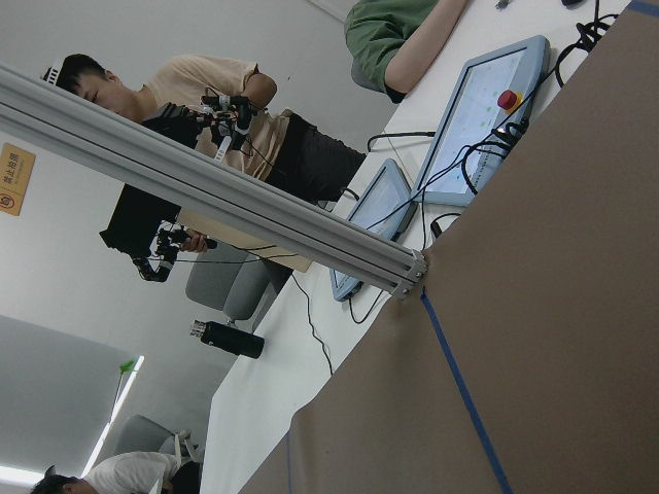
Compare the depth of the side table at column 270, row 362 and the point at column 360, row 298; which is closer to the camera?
The point at column 360, row 298
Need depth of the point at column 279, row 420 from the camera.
1.17 m
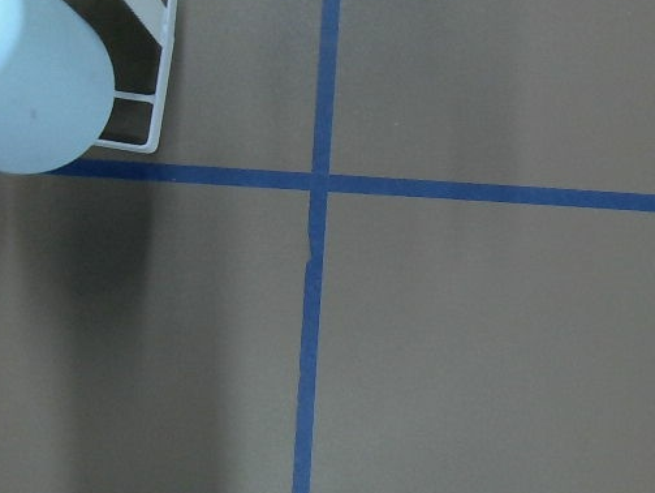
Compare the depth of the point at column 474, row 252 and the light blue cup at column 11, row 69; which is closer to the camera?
The light blue cup at column 11, row 69
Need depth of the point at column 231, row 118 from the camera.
0.34 m
